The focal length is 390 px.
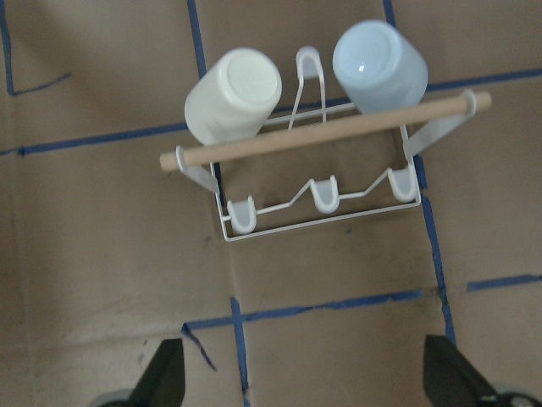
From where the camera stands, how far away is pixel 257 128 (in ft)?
1.147

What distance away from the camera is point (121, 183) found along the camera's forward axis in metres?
0.473

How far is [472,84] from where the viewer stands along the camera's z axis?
466 mm

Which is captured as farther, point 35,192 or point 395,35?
point 35,192

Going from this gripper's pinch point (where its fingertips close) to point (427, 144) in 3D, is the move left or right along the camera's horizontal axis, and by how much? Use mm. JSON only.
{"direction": "right", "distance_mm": 139}

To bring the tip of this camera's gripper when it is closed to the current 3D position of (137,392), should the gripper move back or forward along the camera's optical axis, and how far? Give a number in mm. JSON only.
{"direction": "back", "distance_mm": 49}

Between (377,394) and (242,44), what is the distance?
44.0cm

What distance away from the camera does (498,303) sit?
0.447 meters

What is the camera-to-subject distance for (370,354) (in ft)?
1.474

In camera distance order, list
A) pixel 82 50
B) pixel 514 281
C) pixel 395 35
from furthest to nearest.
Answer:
pixel 82 50 → pixel 514 281 → pixel 395 35

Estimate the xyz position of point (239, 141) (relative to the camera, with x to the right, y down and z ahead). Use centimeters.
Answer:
(-2.5, -4.6, 29.3)

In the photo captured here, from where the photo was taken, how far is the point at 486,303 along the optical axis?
448 mm

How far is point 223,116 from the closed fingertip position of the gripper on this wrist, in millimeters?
219

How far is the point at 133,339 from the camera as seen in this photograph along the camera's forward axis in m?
0.460

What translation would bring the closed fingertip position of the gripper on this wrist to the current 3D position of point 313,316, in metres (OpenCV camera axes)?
(0.035, 0.073, 0.294)

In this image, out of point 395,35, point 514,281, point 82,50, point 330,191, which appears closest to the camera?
point 395,35

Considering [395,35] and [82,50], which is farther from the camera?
[82,50]

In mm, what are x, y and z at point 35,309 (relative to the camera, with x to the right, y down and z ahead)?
(-281, 125, 465)

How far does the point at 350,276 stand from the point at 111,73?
379 millimetres

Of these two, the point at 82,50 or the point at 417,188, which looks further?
the point at 82,50

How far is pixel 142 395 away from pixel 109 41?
0.483 metres

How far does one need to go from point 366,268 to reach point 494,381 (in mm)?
191

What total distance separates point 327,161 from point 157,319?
0.272m

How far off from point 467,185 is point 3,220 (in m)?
0.553

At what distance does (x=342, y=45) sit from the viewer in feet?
1.083

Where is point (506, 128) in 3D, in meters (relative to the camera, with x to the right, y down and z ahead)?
(0.274, -0.088, 0.461)

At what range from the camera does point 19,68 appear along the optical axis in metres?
0.488
